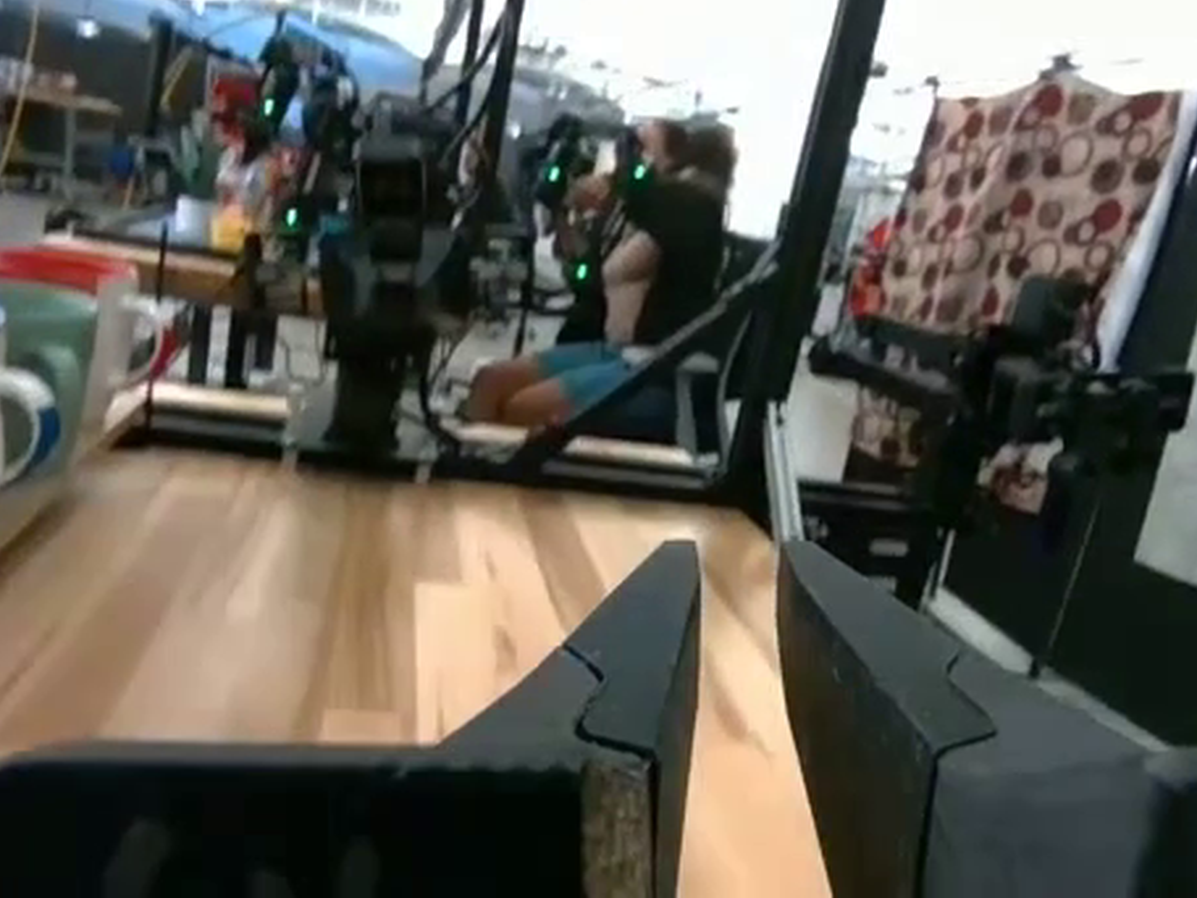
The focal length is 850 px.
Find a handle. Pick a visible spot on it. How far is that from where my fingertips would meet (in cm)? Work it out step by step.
Where the fingertips would meet: pixel (749, 581), depth ≈ 11.0 cm
Handle: pixel (24, 397), depth ≈ 38.6 cm
Ahead = object depth - fingertip depth = 38.6 - 11.0 = 27.6 cm
Right of the fingertips ≈ -30.6 cm
Down from the fingertips ≈ -3.5 cm
Straight-line distance = √(ahead² + right² + down²) = √(27.6² + (-30.6)² + (-3.5)²) = 41.4 cm
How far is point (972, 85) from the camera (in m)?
2.85
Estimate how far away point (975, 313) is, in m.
2.78
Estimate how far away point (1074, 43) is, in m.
3.58
